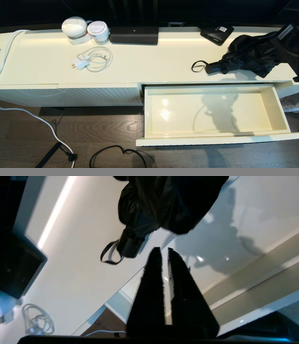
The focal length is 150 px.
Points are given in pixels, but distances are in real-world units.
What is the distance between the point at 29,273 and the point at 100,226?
25.1 cm

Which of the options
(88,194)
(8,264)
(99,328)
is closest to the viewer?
(88,194)

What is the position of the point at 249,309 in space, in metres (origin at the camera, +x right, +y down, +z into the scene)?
(0.179, 0.090, 0.271)

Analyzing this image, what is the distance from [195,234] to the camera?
13.88 inches

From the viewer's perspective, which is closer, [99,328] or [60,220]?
[60,220]

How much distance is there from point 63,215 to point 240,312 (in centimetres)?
39.2

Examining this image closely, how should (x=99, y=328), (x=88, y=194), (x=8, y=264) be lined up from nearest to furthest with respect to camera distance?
(x=88, y=194) → (x=8, y=264) → (x=99, y=328)

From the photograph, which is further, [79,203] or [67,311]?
[67,311]

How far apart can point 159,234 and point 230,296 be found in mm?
208

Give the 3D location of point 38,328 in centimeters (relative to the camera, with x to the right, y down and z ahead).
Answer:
(-37.9, 23.3, 50.7)

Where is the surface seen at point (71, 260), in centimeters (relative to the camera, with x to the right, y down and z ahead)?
(-17.9, 0.0, 34.1)

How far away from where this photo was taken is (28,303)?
46.4 centimetres

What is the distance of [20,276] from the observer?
387mm

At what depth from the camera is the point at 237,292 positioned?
0.313 m

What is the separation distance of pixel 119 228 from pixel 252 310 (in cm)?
28.1

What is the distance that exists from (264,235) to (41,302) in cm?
60.4

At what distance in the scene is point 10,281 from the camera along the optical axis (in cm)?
40.2

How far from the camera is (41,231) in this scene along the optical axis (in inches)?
13.14

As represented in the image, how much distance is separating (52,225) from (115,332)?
91.6 cm

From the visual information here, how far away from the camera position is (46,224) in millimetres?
322

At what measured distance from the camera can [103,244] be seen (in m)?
0.299

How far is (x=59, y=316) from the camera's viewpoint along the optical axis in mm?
442

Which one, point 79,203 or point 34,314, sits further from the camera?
point 34,314
